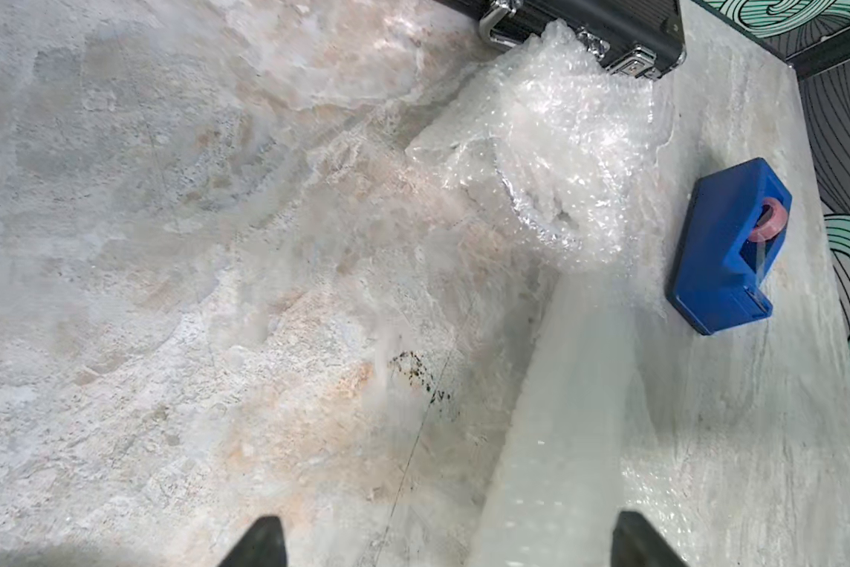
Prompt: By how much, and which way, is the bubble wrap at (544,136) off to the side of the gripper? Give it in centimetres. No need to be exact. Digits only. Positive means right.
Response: 6

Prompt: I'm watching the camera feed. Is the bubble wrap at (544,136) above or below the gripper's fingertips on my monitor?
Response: above

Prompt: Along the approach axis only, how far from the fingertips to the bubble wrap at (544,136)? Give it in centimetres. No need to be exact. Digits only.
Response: 24

